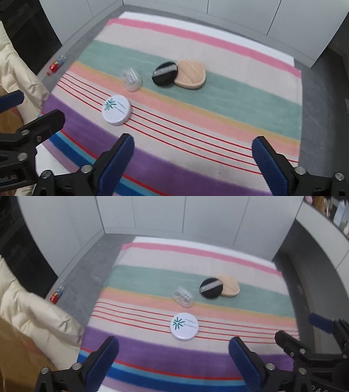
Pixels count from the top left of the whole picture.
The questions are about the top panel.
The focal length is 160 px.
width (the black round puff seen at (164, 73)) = 5.4 centimeters
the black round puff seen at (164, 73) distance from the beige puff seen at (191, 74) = 5.1 centimeters
